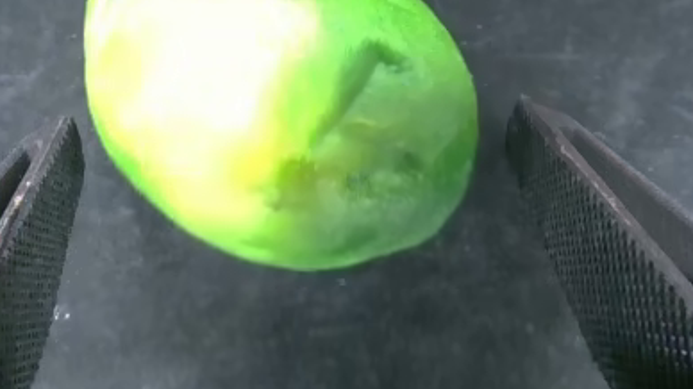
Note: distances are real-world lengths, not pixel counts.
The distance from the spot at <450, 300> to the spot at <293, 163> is four inches.
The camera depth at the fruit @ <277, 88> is three inches.
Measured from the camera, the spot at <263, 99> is three inches away.
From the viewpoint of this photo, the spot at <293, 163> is four inches away.
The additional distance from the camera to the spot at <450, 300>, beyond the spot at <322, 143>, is four inches.
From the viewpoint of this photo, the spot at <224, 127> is three inches away.
